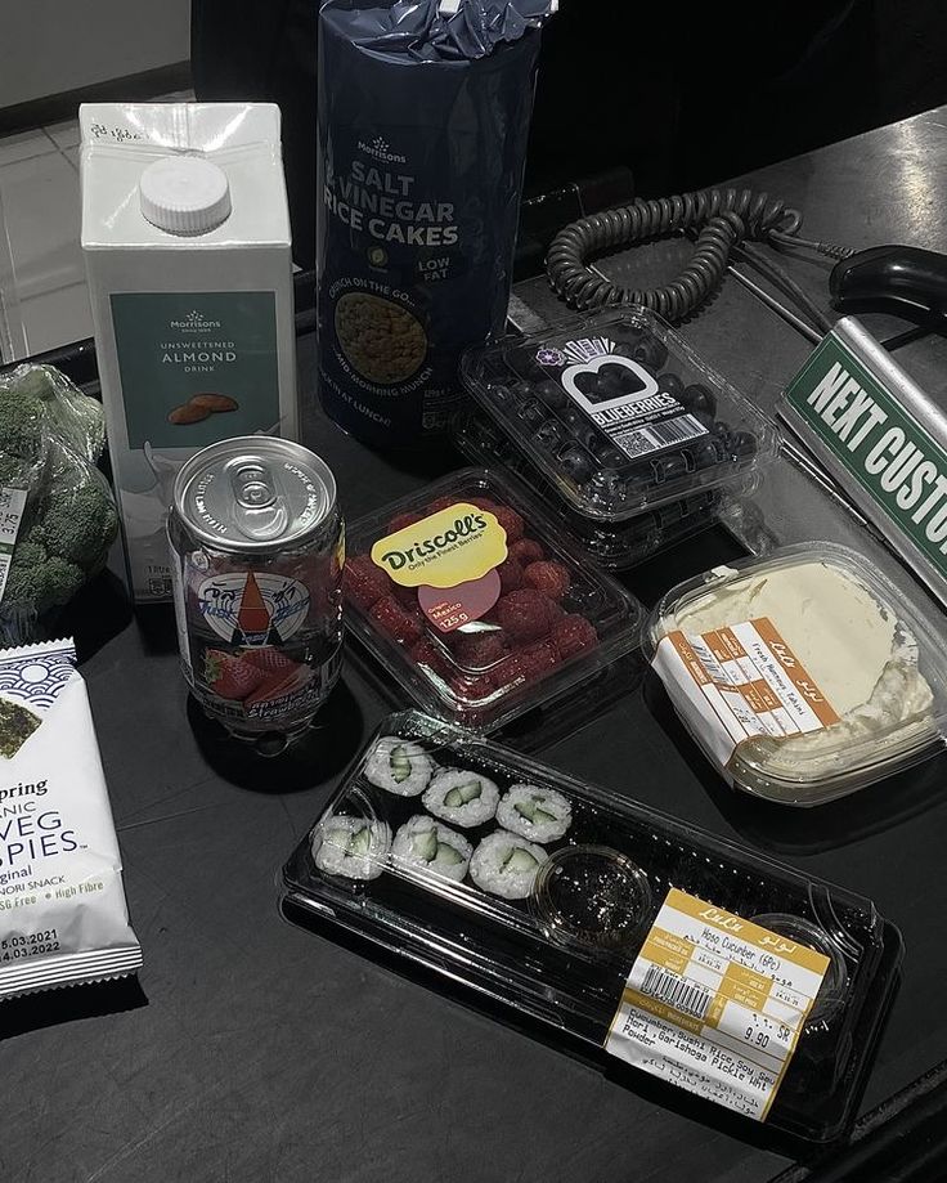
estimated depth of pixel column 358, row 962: 771 mm
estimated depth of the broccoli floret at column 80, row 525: 833 mm
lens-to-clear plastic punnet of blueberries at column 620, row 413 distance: 901 mm
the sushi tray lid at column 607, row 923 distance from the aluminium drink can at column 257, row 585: 181 mm
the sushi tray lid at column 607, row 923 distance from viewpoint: 749 mm
